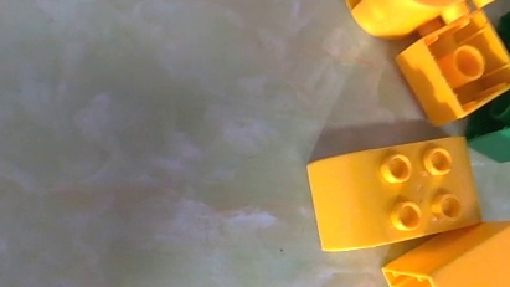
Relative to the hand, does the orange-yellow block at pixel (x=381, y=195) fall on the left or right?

Right.

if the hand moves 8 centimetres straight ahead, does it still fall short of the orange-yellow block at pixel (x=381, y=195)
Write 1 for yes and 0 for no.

0

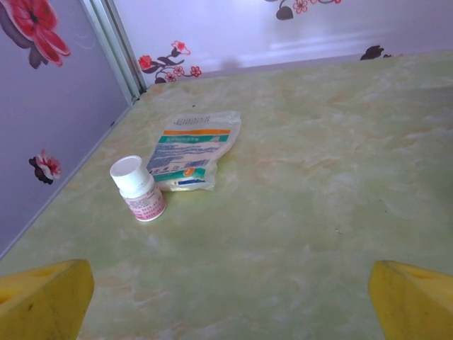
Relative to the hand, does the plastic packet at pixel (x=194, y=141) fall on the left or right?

Left.

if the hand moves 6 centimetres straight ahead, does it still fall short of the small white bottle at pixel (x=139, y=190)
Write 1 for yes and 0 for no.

1

